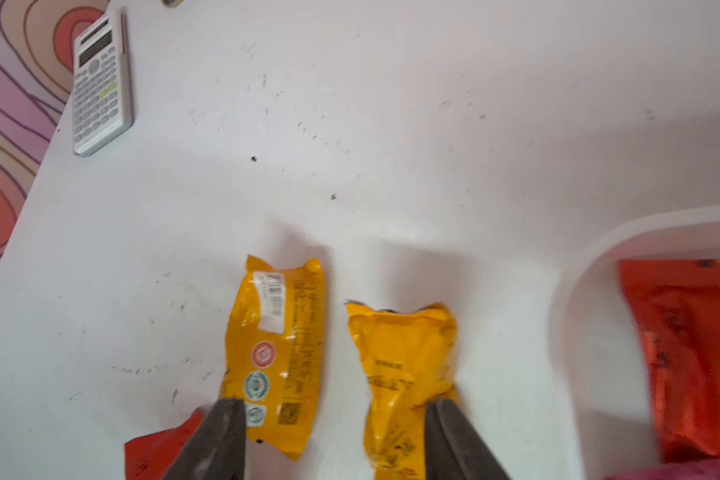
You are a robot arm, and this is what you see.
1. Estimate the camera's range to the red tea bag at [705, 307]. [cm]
about 16.7 cm
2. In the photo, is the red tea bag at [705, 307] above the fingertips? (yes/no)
yes
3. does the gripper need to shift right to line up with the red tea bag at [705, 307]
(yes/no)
yes
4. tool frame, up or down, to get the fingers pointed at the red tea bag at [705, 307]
down
